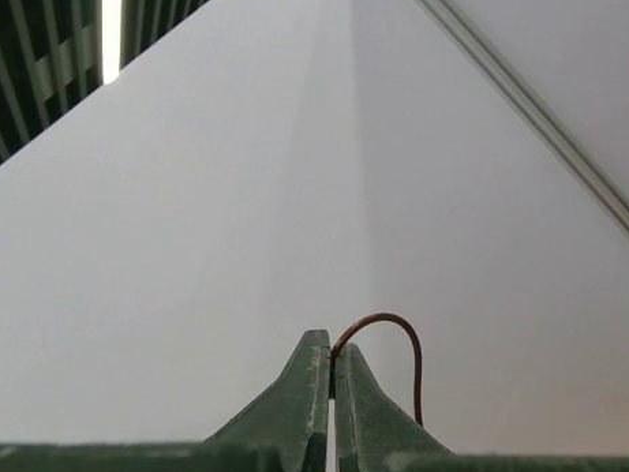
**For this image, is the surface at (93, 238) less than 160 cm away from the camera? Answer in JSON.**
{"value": true}

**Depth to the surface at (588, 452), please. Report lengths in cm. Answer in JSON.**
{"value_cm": 85.5}

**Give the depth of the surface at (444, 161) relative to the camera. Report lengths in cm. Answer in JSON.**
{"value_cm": 88.7}

